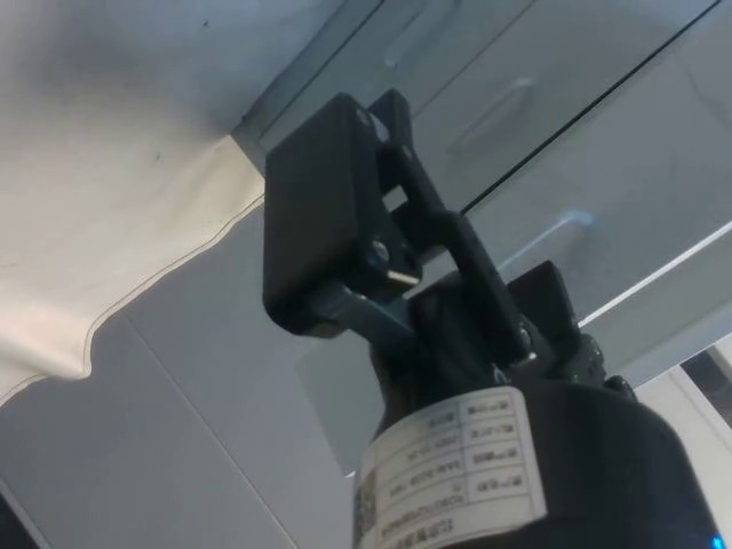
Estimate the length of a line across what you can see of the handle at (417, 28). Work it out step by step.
Physical span ≈ 2.1 cm
Edge pixels: (409, 22), (433, 40)
Span in the image = √((433 − 409)² + (40 − 22)²) = 30 px
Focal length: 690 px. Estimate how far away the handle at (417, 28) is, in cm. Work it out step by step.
Depth = focal length × physical span ÷ span in the image = 690 × 2.1 ÷ 30 = 48.3 cm
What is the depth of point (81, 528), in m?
1.371
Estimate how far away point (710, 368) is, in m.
1.748
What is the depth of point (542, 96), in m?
0.477
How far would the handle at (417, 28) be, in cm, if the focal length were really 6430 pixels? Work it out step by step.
Depth = focal length × physical span ÷ span in the image = 6430 × 2.1 ÷ 30 = 450.1 cm
